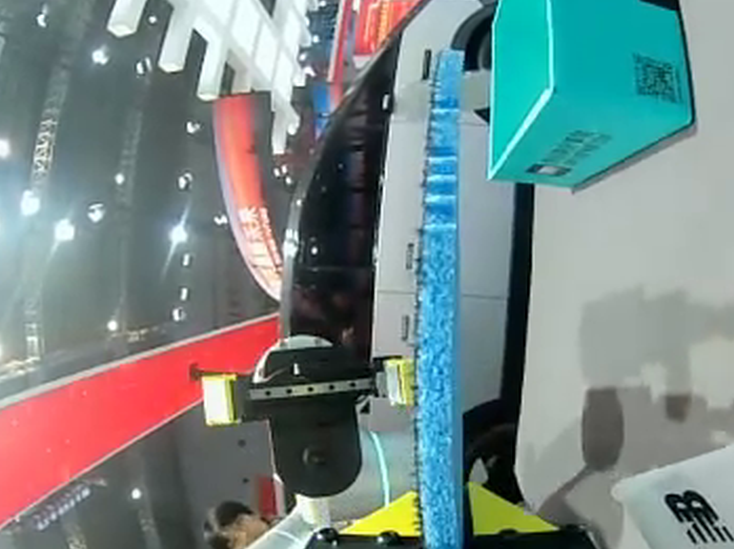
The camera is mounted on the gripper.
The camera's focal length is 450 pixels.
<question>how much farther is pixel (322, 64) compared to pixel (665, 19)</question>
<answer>around 625 centimeters</answer>
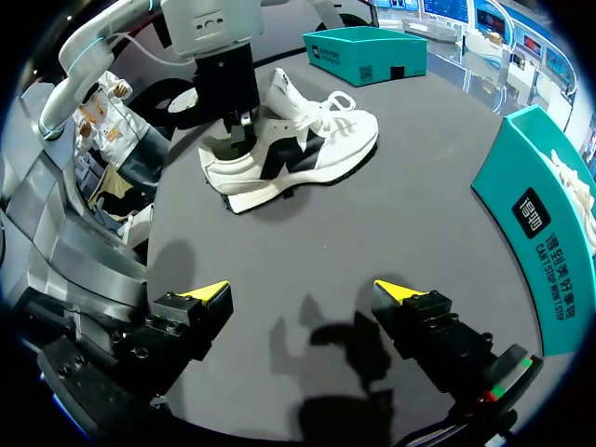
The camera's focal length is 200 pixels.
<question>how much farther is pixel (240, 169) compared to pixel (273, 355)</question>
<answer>around 5 centimeters</answer>
